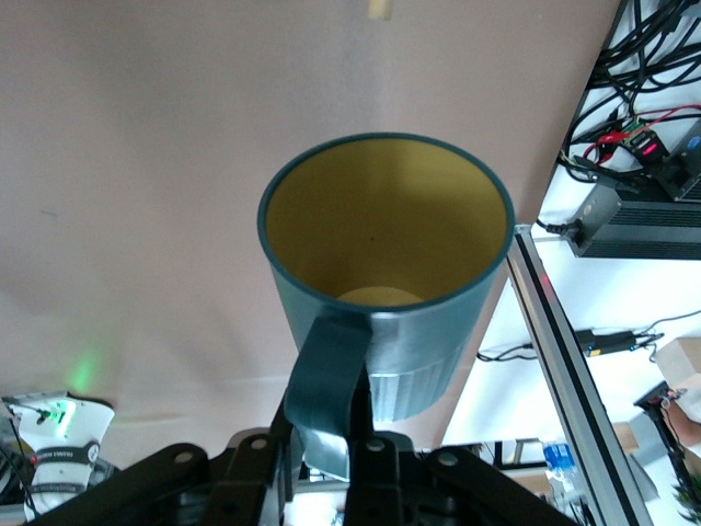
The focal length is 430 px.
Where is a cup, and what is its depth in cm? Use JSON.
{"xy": [386, 229], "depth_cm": 19.1}
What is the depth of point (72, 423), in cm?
100.9
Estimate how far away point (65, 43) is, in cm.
40.4
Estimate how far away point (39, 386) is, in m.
0.973
